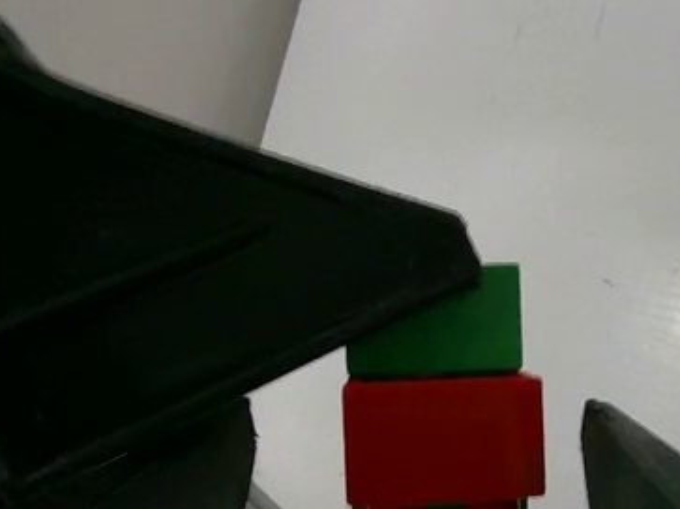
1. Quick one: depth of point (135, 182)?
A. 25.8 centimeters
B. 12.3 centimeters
B.
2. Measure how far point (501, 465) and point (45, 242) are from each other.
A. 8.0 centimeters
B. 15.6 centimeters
A.
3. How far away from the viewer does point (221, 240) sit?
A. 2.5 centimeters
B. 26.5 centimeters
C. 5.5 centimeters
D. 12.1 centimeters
D.
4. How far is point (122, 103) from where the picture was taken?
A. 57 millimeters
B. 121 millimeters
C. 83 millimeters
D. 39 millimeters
B.
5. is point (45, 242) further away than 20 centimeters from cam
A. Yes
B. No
B.
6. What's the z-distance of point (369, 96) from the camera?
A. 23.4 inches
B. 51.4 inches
A.
